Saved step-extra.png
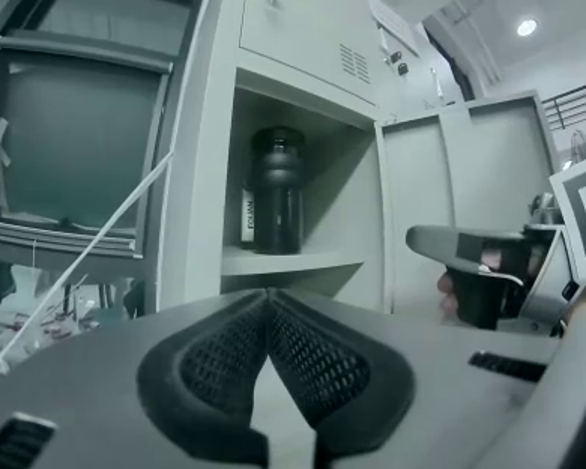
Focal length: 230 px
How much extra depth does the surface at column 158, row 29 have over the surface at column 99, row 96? 0.151 m.
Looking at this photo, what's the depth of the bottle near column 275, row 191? 0.313 m.
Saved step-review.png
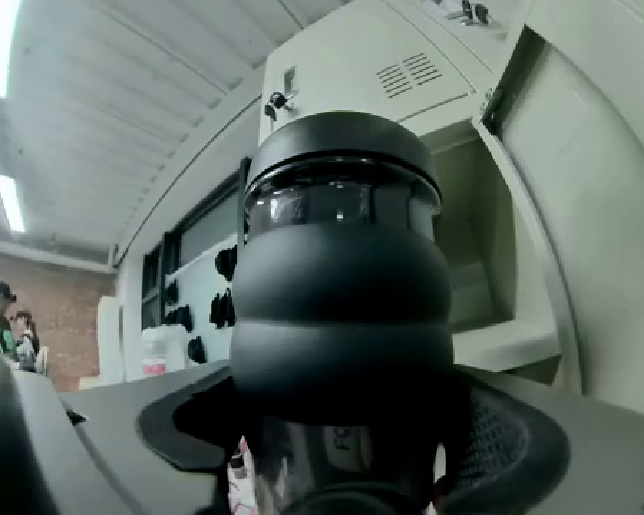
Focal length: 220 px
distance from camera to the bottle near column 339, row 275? 0.071 m.
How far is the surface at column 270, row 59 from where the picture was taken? 0.433 m.
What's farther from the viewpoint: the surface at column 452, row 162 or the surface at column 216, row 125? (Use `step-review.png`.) The surface at column 216, row 125.
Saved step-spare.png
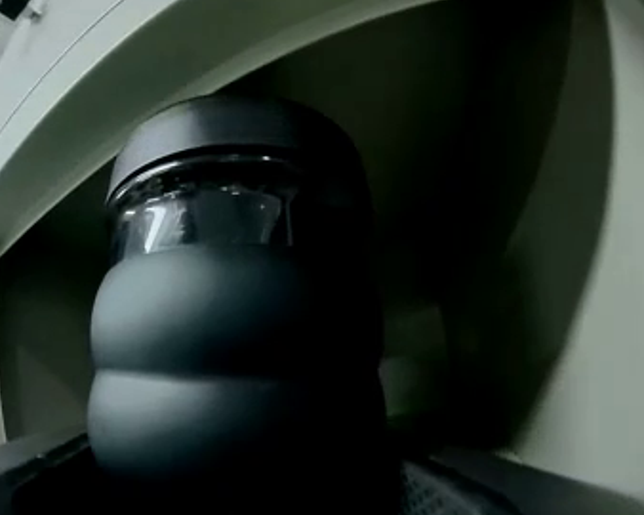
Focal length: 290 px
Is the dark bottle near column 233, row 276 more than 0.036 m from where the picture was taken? Yes.
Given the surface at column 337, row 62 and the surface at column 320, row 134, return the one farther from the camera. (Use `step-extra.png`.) The surface at column 320, row 134.
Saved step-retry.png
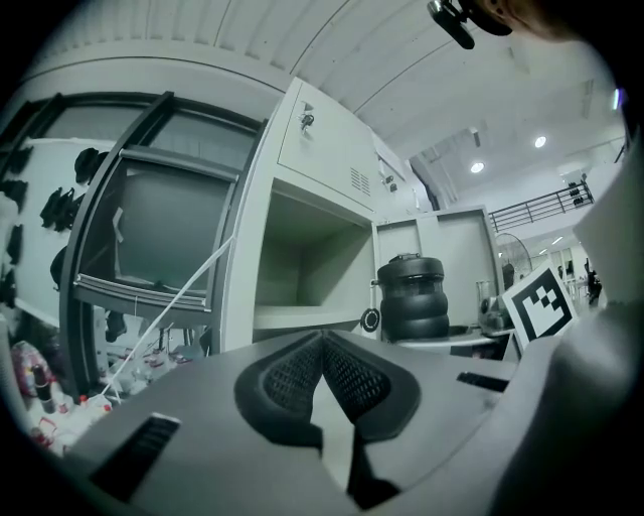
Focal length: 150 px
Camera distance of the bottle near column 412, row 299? 0.145 m.
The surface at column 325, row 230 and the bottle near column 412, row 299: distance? 0.366 m.
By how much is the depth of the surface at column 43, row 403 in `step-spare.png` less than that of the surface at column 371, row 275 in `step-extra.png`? 0.298 m.
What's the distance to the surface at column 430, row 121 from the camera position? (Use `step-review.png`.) 0.182 m.
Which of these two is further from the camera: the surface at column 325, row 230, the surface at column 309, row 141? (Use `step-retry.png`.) The surface at column 325, row 230.
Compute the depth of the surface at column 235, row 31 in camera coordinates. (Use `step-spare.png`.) 0.068 m.
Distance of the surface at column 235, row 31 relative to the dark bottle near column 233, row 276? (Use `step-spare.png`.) 0.068 m.
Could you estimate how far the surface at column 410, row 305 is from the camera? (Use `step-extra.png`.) 0.339 m.
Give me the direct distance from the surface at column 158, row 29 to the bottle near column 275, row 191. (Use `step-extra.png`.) 1.383 m.
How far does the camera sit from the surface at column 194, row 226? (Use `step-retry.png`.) 0.762 m.
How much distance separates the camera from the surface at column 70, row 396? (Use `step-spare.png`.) 0.104 m.
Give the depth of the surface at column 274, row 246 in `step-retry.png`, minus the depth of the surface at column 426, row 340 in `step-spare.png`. 0.212 m.
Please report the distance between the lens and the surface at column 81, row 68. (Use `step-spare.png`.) 0.063 m.
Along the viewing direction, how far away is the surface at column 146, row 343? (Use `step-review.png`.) 1.102 m.
